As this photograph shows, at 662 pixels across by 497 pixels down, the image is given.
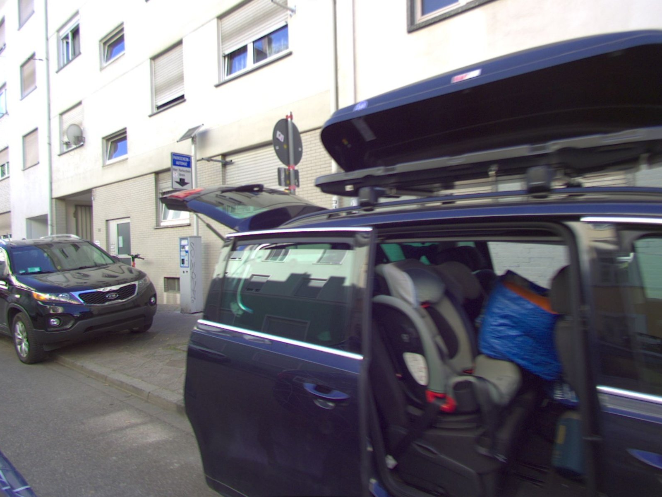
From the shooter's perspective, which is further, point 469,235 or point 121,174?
point 121,174

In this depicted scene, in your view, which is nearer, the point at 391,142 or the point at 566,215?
the point at 566,215

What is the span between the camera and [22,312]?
590 centimetres

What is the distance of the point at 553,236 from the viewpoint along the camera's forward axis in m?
1.52

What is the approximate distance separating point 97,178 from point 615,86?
13.2 m

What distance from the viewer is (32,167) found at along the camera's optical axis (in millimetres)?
15929

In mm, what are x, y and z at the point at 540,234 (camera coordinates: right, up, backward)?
(792, 53, -1597)

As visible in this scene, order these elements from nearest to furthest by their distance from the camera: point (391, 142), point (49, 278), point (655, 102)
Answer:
point (655, 102) → point (391, 142) → point (49, 278)

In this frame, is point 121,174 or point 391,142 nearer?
point 391,142

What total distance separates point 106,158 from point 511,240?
43.0 feet

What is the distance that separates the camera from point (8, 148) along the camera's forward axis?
699 inches

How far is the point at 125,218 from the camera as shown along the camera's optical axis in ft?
36.6

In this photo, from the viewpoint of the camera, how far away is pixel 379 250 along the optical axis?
1.75 meters

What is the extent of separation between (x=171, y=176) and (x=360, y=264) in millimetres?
9163

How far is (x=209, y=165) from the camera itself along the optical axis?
8804 mm

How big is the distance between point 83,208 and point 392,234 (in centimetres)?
1691

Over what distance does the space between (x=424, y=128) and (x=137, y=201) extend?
391 inches

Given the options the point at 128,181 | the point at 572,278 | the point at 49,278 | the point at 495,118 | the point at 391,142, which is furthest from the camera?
the point at 128,181

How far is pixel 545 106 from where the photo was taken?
231 centimetres

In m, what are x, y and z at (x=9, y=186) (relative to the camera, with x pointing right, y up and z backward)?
(-14.17, 2.63, -17.66)

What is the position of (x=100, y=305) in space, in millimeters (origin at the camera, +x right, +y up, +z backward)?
(-3150, -757, -5536)

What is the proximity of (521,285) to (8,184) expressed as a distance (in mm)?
22155

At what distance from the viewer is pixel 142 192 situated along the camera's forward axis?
10609 mm
